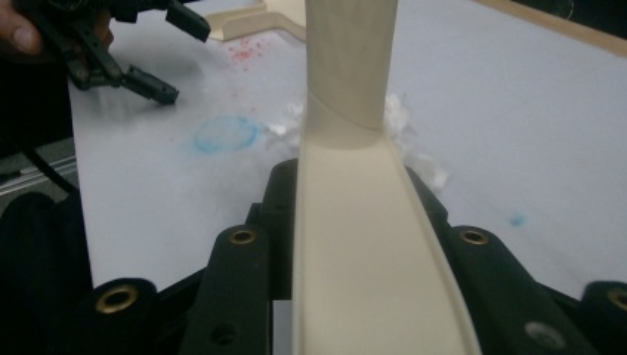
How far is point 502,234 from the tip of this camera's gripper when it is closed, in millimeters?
129

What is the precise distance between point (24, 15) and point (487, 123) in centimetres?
35.3

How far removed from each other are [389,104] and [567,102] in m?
0.15

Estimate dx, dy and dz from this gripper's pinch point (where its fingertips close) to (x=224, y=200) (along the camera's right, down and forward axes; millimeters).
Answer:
(-66, 8, 95)

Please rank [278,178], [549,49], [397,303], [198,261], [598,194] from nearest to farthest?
[397,303] < [278,178] < [198,261] < [598,194] < [549,49]

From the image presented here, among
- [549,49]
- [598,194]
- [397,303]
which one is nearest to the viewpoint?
[397,303]

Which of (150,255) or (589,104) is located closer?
(150,255)

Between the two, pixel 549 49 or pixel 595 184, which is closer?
pixel 595 184

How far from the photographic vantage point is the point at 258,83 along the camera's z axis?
301mm

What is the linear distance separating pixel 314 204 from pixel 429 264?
3.1cm

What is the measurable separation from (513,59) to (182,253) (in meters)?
0.35

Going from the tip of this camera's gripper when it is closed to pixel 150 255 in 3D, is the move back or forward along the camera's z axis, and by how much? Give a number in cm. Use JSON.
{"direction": "forward", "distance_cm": 7.0}

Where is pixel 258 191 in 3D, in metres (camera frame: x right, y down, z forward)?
(-0.036, 0.009, 0.212)

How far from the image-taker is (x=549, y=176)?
218 millimetres

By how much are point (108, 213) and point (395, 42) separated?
320 millimetres

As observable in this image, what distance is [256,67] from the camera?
321 mm

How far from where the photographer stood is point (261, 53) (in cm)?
34.0

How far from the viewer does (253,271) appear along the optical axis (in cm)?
6.2

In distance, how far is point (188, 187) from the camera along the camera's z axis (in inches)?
8.51

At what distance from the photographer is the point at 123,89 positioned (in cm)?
29.9

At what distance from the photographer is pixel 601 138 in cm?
24.3

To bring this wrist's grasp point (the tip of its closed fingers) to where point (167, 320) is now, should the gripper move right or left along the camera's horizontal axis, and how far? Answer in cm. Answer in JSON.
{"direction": "left", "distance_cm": 3.8}

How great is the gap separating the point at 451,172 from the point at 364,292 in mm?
181

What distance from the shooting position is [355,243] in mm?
73

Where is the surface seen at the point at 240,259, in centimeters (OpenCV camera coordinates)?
(-1.5, 1.7, 6.5)

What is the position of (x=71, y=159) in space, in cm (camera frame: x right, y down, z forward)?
(-91.4, -6.9, 120.8)

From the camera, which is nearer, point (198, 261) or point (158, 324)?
point (158, 324)
